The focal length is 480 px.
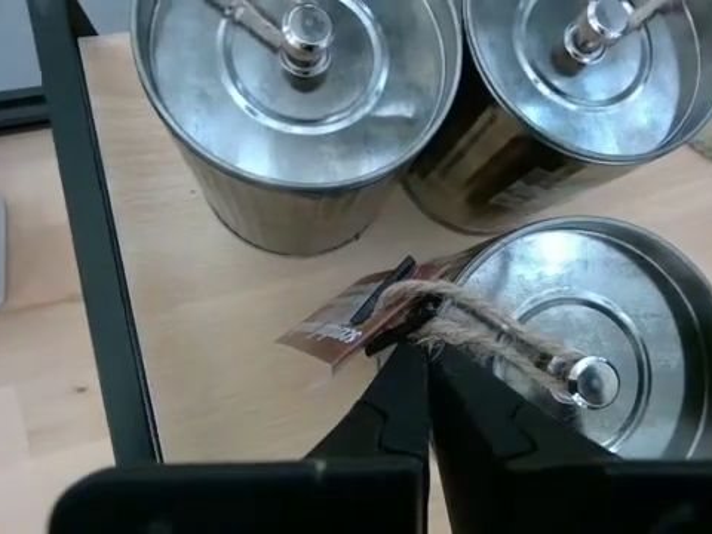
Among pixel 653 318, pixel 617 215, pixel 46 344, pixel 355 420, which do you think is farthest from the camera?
pixel 46 344

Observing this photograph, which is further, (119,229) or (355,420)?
(119,229)

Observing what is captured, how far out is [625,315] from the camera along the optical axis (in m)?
0.131

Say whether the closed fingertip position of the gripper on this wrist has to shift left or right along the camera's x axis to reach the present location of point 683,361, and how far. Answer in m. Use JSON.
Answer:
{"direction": "right", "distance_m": 0.079}

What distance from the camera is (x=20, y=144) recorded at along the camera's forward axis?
327mm

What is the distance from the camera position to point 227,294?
7.33 inches

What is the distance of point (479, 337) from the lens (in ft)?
0.384

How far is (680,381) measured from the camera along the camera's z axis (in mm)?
132

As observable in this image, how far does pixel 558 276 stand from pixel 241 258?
0.116m

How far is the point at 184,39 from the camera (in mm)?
110

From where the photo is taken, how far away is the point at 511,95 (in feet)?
0.386

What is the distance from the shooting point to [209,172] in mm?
114

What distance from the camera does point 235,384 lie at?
18.2cm

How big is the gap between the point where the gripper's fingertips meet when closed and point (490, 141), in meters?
0.063

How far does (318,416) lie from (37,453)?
221 millimetres

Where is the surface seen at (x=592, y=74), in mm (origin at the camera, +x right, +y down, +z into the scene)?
(62, -50, 123)

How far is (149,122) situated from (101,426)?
8.25 inches

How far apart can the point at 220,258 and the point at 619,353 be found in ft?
0.462

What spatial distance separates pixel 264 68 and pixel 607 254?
0.103 metres

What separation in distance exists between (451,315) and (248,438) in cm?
10.3

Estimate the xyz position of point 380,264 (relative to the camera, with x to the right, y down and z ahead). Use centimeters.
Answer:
(1.0, -0.1, 19.6)

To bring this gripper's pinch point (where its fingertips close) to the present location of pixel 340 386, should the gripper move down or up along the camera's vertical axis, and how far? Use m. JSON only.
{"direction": "down", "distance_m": 0.026}

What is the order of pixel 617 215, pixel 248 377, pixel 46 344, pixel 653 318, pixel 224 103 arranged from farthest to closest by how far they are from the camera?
1. pixel 46 344
2. pixel 617 215
3. pixel 248 377
4. pixel 653 318
5. pixel 224 103

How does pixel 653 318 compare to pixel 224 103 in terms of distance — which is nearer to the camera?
pixel 224 103

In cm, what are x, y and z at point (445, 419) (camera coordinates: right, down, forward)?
(1.6, 2.7, 8.4)

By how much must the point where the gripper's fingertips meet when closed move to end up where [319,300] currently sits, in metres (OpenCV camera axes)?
(-0.029, -0.007, 0.082)

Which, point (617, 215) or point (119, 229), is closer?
point (119, 229)
